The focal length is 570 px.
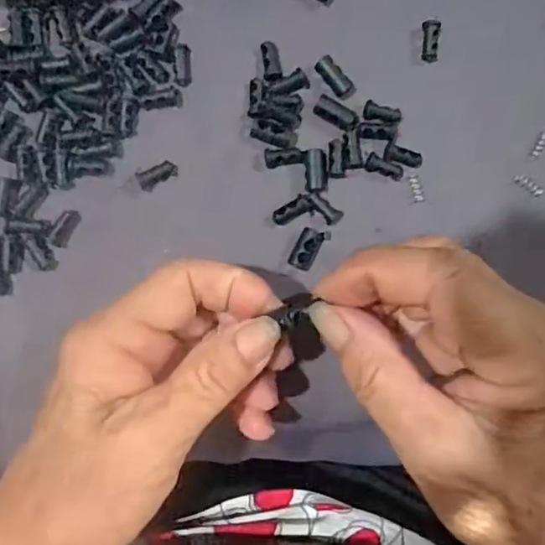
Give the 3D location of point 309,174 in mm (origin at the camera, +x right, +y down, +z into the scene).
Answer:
(17, -43, 253)

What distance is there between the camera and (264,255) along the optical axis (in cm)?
25.9

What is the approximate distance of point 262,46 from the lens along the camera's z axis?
0.832 ft

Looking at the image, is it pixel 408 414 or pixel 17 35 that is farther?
pixel 17 35

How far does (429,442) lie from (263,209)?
13.0 cm

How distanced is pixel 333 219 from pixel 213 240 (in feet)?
0.18

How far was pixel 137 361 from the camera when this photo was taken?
0.626ft

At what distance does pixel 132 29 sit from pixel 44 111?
5.2cm

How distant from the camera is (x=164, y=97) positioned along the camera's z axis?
252 mm

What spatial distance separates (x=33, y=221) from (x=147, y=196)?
0.163 ft

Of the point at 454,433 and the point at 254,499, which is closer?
the point at 454,433

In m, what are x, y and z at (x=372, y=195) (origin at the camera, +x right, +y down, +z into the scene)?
(0.046, -0.035, 0.260)

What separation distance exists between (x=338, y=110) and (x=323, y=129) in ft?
0.04

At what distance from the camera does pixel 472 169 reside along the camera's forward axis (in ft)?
0.86

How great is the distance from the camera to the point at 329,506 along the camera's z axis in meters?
0.32

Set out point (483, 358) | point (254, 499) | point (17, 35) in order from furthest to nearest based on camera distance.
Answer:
point (254, 499)
point (17, 35)
point (483, 358)

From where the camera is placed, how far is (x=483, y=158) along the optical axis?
264 millimetres

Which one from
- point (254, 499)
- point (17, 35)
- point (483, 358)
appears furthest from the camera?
point (254, 499)

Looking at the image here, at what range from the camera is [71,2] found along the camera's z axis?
24.6 centimetres

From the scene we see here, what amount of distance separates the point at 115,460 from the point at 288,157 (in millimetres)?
146

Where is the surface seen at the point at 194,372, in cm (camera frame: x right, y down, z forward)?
(-2.6, 3.3, 18.7)

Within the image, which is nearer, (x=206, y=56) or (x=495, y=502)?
(x=495, y=502)

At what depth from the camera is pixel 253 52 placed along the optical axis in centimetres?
25.6
